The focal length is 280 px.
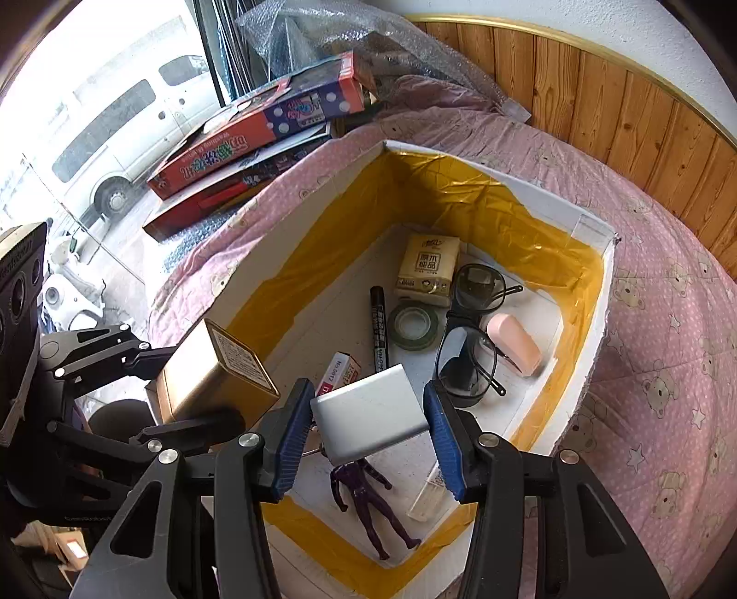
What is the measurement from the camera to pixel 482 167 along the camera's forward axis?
0.19 m

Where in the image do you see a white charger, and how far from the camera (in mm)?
(368, 422), 104 mm

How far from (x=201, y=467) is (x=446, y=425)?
0.262ft

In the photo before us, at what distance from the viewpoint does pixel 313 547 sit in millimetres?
138

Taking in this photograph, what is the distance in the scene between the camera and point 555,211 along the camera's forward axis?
17.4cm

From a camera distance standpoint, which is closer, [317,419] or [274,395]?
[317,419]

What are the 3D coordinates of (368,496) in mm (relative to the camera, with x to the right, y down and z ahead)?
(0, 149, 195)

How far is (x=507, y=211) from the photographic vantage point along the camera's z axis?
0.692ft

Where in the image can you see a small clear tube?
(425,497)

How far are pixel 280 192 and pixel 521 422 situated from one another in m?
0.40

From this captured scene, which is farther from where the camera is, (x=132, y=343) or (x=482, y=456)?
(x=132, y=343)

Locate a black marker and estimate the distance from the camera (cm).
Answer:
[378, 327], 26.3 cm

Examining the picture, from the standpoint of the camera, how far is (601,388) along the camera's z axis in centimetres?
19.8

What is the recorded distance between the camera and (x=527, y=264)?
0.784 ft

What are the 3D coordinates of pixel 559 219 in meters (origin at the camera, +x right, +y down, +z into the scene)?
(0.149, -0.072, 0.176)

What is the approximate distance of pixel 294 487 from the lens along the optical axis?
8.54 inches

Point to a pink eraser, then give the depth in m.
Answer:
(514, 343), 0.206 m

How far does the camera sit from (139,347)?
0.419 feet

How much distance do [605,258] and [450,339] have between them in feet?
0.51

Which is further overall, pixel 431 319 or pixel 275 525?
pixel 431 319

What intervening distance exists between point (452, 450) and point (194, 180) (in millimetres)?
605

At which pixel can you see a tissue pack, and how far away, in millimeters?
(428, 270), 266 millimeters
